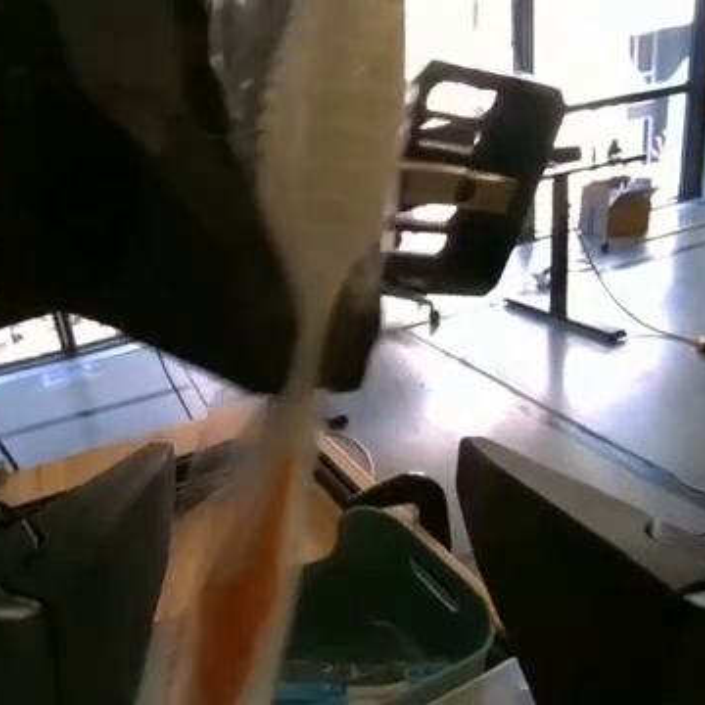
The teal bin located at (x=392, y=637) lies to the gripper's right.
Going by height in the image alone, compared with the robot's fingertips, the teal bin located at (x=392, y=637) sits lower.
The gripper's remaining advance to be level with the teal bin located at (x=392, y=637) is 0.218 metres.
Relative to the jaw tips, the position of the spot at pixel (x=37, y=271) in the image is higher.
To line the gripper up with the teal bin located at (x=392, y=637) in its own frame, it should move 0.069 metres right and 0.258 metres down.
